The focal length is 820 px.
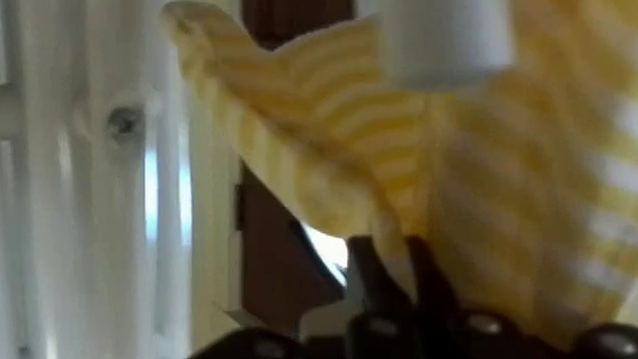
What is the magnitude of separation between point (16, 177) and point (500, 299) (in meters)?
0.14

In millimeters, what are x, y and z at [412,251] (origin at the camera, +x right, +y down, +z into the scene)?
(18, 14, 160)

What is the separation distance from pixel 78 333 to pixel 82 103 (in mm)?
68

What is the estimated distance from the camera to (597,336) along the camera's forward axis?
126 millimetres

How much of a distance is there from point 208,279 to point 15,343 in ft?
4.78

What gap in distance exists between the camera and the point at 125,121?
222 millimetres

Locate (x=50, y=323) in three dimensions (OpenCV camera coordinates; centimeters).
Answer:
(-7.9, 4.2, 23.2)

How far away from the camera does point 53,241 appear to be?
8.92 inches

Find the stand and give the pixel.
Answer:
(441, 3)

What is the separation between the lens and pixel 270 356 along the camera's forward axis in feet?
0.38

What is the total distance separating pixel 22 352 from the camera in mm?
237

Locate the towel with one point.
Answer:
[608,58]

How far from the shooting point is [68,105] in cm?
21.9

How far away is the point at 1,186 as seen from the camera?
0.23 meters

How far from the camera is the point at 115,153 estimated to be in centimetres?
22.3
